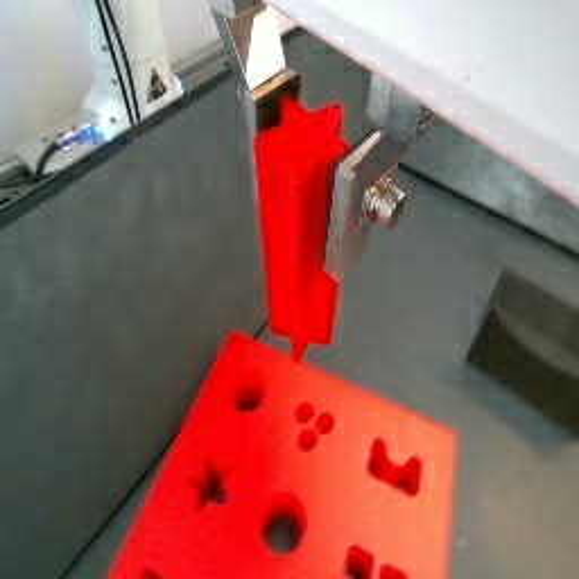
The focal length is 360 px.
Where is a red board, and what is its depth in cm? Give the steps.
Pixel: (363, 480)
Opposite edges: (170, 455), (453, 455)
Size in pixels = 453 - 170 = 283 px
Actual size ≈ 24.7 cm
Depth = focal length * actual size / size in pixels = 360 * 24.7 / 283 = 31.4 cm
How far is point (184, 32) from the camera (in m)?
0.895
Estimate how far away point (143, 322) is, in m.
0.353
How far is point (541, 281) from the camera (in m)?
0.476
